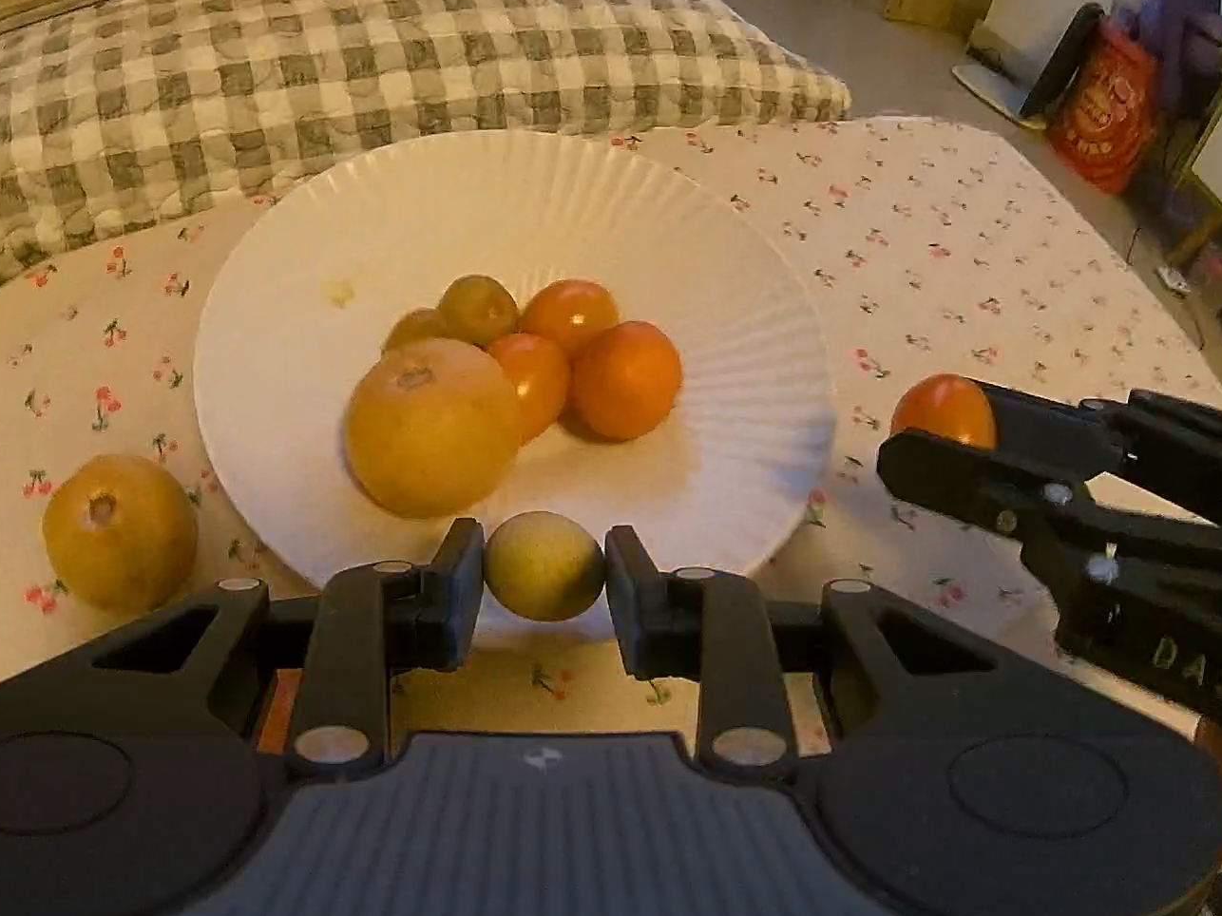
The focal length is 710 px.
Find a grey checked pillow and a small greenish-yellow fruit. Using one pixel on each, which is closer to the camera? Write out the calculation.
Grey checked pillow: at (334, 60), depth ≈ 30.8 cm
Small greenish-yellow fruit: at (544, 568), depth ≈ 12.7 cm
Compare the depths: 12.7 < 30.8
Closer: small greenish-yellow fruit
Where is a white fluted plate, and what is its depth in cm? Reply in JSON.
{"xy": [716, 259], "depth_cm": 26.9}
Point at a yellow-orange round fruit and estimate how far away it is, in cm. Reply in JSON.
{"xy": [429, 430], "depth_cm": 18.6}
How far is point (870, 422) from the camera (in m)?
0.278
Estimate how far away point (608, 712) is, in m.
0.195
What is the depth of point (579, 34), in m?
0.352
